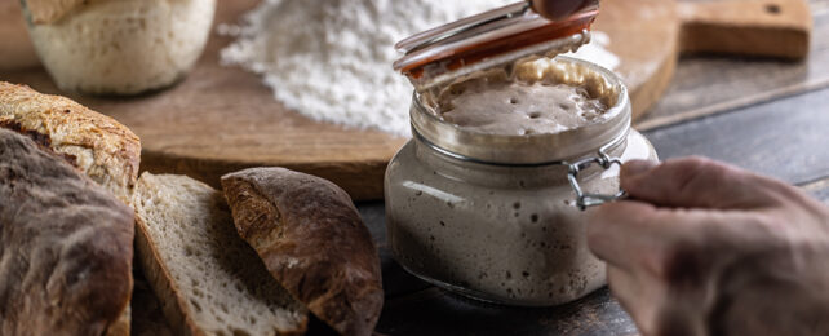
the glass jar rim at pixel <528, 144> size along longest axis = 4 inches
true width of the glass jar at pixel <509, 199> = 4 inches
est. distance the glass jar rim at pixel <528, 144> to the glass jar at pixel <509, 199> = 1 inch
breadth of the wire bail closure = 1 inch
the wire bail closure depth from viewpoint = 21 inches
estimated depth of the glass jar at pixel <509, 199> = 22 inches
